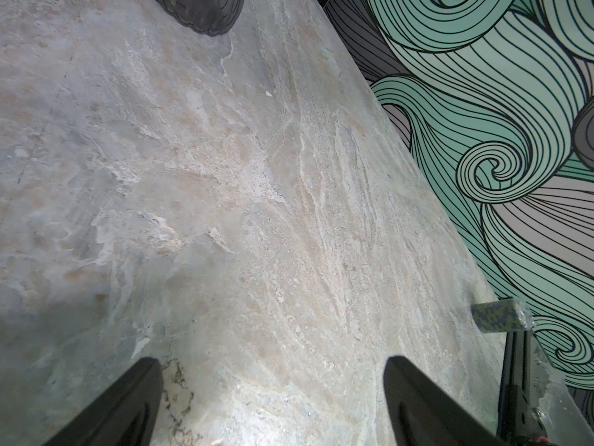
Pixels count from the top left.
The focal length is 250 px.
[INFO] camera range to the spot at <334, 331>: 22.1 cm
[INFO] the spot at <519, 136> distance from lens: 47.5 cm
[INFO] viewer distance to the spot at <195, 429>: 13.2 cm
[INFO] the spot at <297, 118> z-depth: 31.8 cm
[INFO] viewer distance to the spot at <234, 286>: 17.8 cm
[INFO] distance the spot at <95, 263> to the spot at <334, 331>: 18.5 cm
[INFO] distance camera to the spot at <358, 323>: 24.4 cm
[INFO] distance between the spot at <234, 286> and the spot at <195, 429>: 7.9 cm
